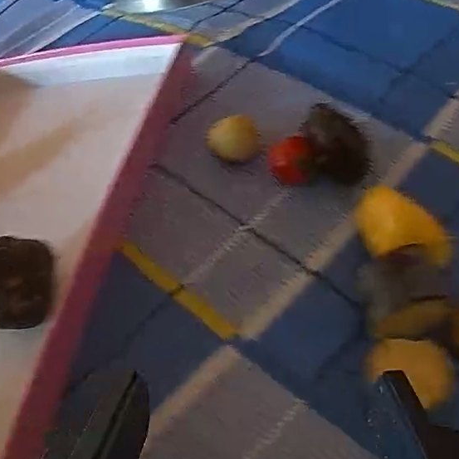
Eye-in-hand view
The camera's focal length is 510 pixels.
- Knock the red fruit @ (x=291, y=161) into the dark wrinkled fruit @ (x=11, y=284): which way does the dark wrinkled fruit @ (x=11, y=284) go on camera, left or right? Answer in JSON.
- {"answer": "left"}
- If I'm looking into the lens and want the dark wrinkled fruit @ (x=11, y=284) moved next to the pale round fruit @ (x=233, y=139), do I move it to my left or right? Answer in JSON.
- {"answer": "left"}
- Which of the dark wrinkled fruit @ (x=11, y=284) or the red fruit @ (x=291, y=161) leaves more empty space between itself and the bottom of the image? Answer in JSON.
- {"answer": "the red fruit"}
